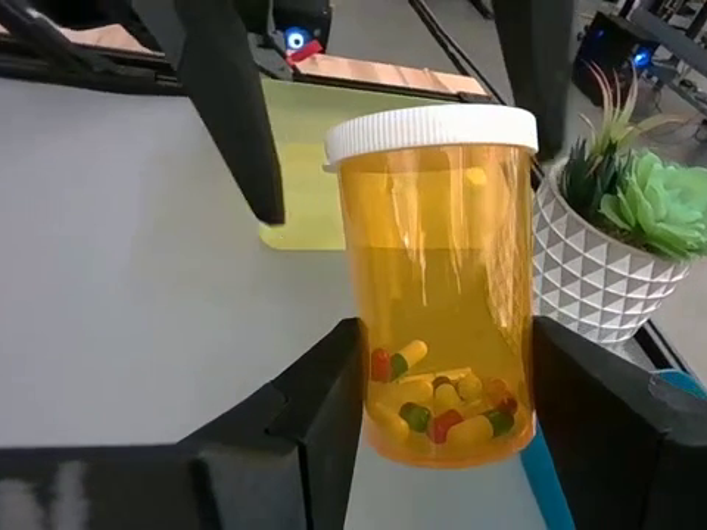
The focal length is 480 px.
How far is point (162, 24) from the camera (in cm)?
10.0
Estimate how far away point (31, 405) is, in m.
0.271
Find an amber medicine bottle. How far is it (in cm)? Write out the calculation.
Location: (442, 265)
Endpoints: (431, 105), (431, 467)
Span in the image = 467 - 105 = 362 px
Actual span ≈ 6.7 cm
Depth = focal length * actual span / span in the image = 480 * 6.7 / 362 = 8.9 cm
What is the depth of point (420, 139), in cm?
8.5
